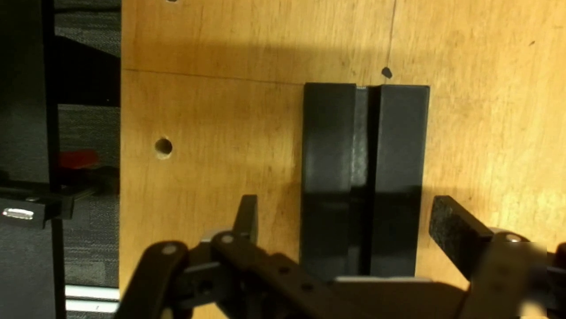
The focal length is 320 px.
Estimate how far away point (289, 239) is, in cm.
19.0
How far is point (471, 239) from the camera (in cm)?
12.7
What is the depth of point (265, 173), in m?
0.184
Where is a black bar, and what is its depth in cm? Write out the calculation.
Pixel: (329, 98)
Edges: (302, 180), (350, 182)
Apparent size = sqrt((350 - 302)**2 + (182 - 180)**2) = 48 px
Physical size ~ 2.5 cm
Distance = focal length * physical size / apparent size = 320 * 2.5 / 48 = 16.7 cm
